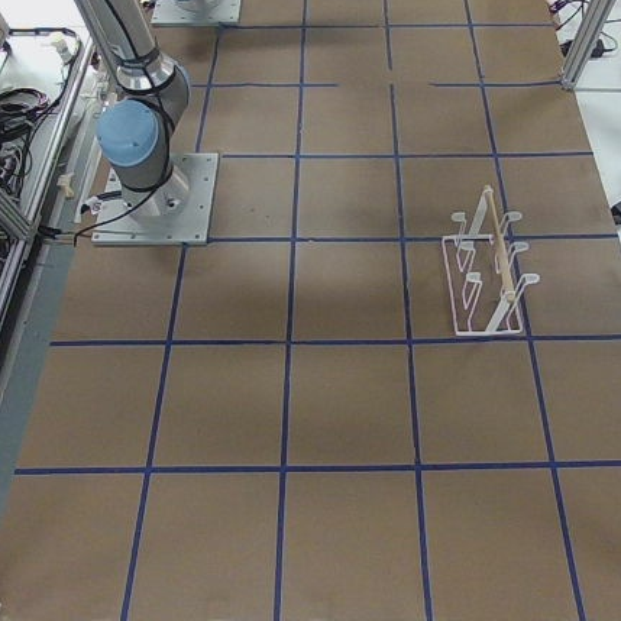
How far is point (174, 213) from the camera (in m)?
1.193
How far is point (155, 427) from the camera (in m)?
0.980
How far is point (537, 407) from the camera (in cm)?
99.3
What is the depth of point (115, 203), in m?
1.211
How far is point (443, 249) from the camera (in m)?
1.166
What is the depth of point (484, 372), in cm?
102.6
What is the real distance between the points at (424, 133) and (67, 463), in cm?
104.6
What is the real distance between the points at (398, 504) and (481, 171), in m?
0.761
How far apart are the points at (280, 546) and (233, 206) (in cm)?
70.7
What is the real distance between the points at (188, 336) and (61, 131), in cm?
161.5
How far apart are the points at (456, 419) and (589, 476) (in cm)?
24.3
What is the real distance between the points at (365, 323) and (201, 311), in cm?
33.6
